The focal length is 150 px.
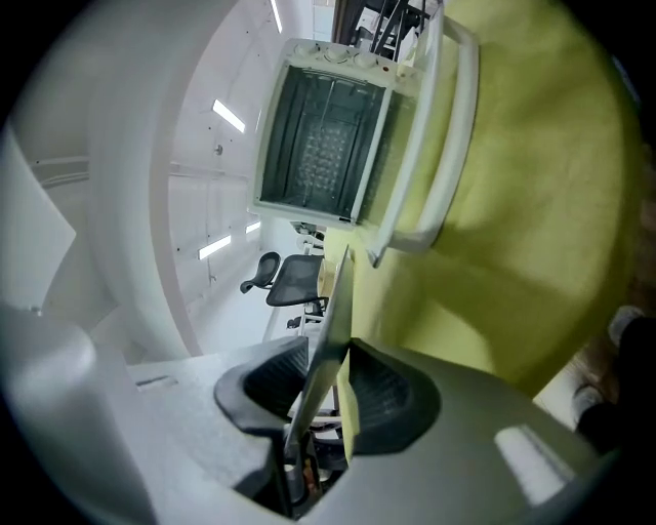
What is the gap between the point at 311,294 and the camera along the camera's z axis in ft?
2.160

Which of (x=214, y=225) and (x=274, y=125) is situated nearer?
(x=274, y=125)

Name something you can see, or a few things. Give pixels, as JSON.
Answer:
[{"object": "wire rack", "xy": [326, 145]}]

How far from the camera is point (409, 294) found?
16.1cm

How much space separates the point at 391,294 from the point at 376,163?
0.280 metres

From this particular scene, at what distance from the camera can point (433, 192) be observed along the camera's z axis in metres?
0.122

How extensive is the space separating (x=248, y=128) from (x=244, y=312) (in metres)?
4.839

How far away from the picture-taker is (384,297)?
21.2cm

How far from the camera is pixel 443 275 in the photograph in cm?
11.9

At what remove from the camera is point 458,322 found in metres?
0.094

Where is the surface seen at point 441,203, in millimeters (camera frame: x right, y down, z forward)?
(103, -55, 119)

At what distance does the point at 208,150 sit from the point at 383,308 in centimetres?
415.5

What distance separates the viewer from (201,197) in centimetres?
256.3

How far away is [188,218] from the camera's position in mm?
2334

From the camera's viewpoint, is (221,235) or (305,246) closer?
(221,235)

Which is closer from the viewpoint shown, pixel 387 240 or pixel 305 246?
pixel 387 240

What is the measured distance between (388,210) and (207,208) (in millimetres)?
4065

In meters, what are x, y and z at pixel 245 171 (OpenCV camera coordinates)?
(-2.558, -2.787, 3.974)
